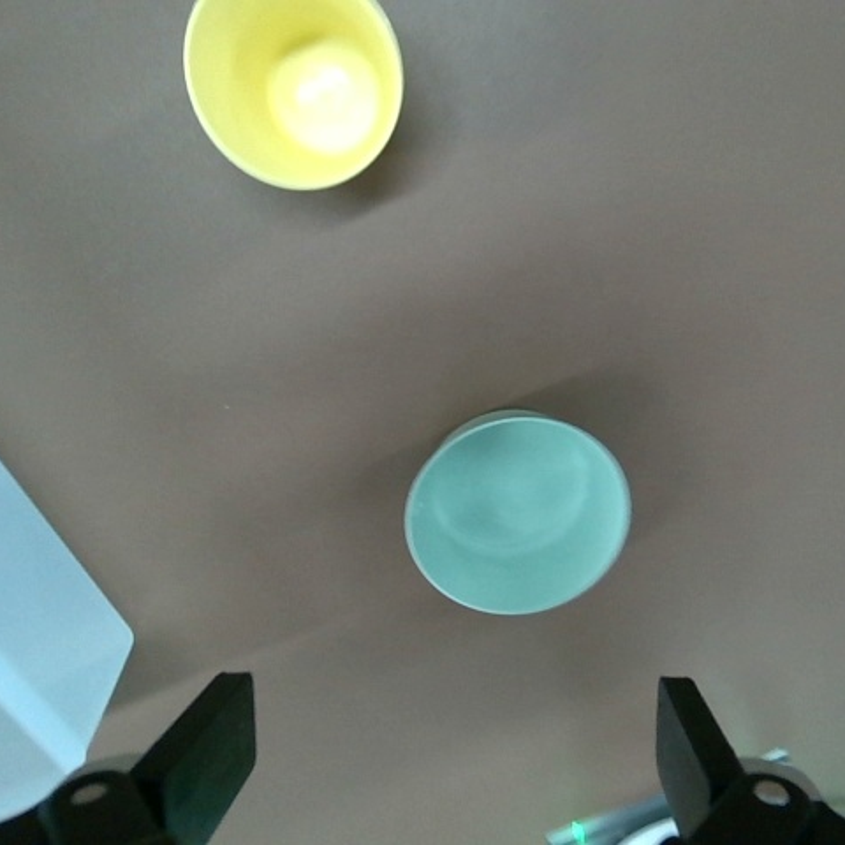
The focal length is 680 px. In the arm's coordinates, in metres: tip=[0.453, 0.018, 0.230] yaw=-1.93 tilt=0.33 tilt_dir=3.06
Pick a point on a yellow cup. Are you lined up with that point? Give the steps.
Yellow cup: at (294, 80)
Spot straight below the gripper: (441, 373)
Offset right in the picture ~ -0.061 m
Offset up in the picture ~ 0.147 m
Picture right, in the arm's axes = (cos(yaw), sin(yaw)) = (cos(-1.93), sin(-1.93)) = (-0.352, -0.936)
Picture up, in the arm's axes = (-sin(yaw), cos(yaw)) = (0.936, -0.352)
Move = offset right * picture right + offset up * picture up = -0.061 * (-0.352, -0.936) + 0.147 * (0.936, -0.352) = (0.159, 0.005) m
Target = tip + move = (0.453, 0.018) + (0.159, 0.005) = (0.612, 0.023) m
Distance to move = sqrt(0.159**2 + 0.005**2) = 0.159 m
Lined up (within 0.02 m)? 0.159 >= 0.02, so no
